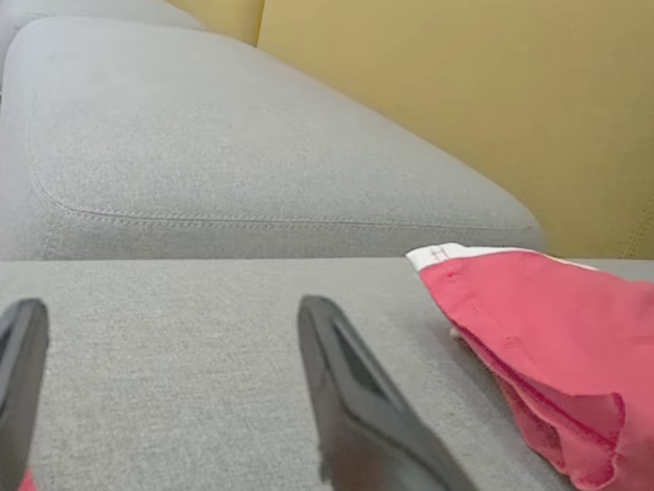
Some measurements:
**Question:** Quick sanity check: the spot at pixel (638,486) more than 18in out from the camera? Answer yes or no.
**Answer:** No.

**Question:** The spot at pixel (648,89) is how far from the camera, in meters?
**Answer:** Its depth is about 0.735m.

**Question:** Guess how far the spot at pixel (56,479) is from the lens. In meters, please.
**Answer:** Maybe 0.187m.

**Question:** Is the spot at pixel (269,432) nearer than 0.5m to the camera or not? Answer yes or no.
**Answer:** Yes.

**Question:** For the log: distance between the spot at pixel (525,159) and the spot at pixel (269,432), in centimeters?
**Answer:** ~69.2cm

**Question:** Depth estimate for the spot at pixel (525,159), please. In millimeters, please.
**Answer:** Close to 857mm.

